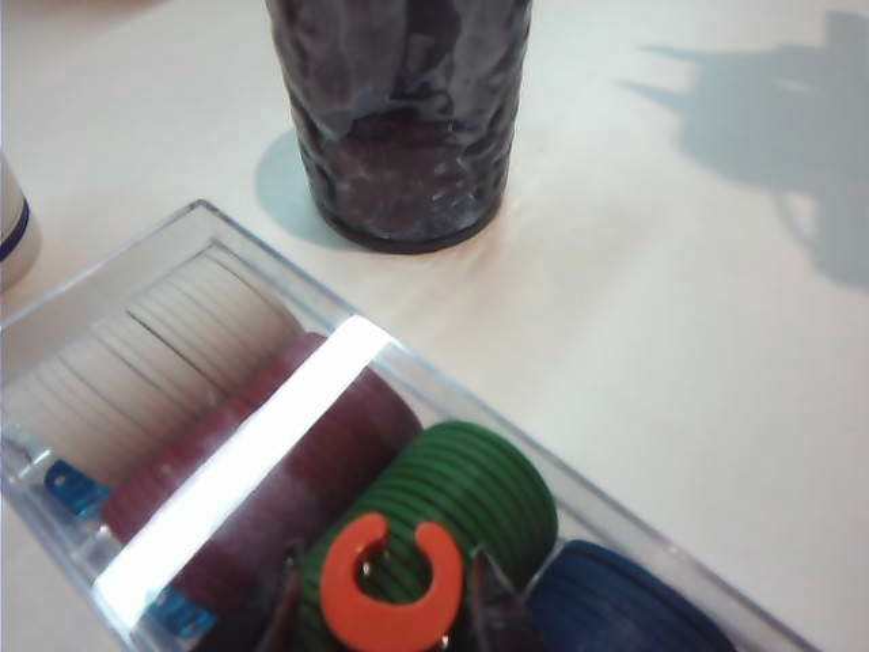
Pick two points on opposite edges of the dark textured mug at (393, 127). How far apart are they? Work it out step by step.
Actual size ≈ 6.8 cm
Edge pixels: (295, 127), (513, 127)
Apparent size = 513 - 295 = 218 px
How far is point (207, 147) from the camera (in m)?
0.241
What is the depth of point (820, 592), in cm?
14.8
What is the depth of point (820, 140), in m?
0.252
